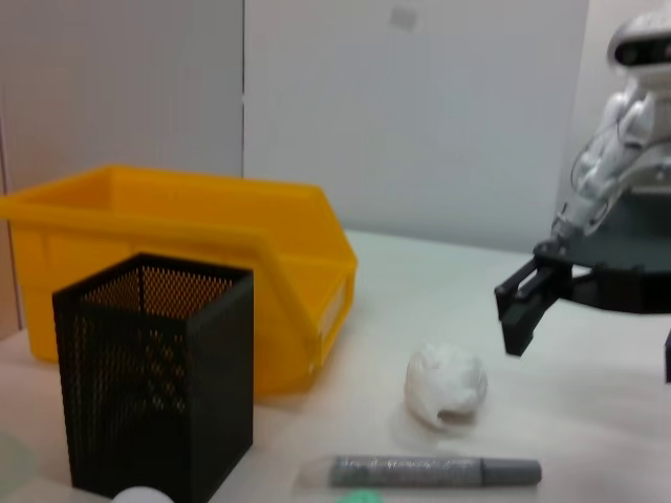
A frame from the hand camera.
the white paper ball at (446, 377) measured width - 1.9 inches.
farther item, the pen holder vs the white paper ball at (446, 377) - The white paper ball.
